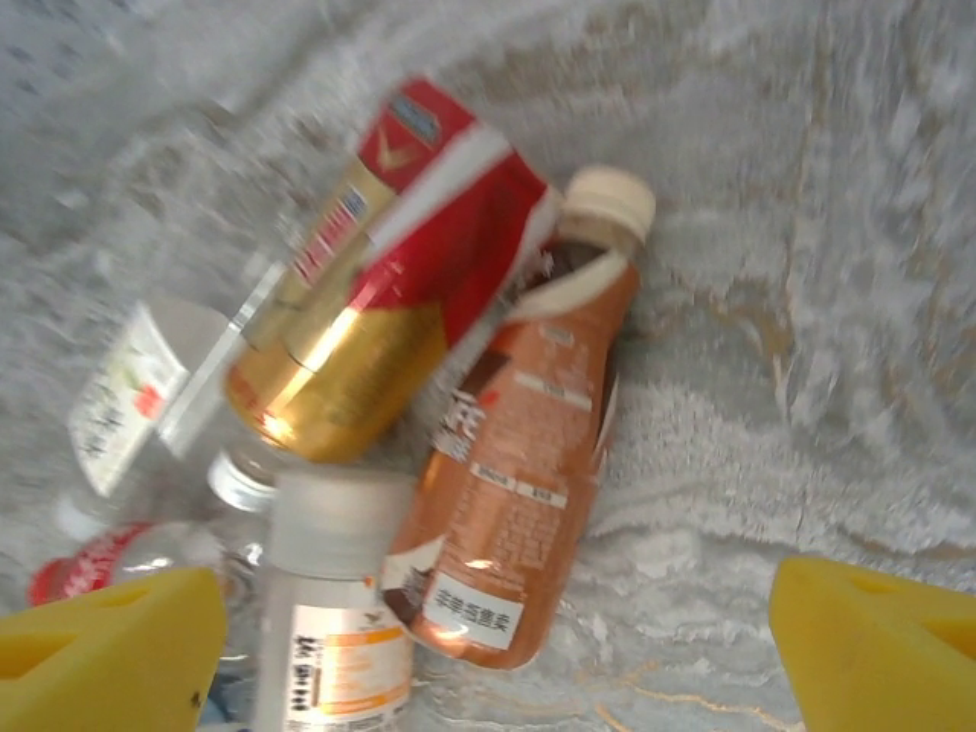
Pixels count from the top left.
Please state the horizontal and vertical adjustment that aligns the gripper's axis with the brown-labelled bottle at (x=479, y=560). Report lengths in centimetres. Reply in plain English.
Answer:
You'd move 0.4cm to the left and 5.3cm down.
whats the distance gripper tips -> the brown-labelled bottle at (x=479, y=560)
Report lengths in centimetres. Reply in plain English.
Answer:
I estimate 8.3cm.
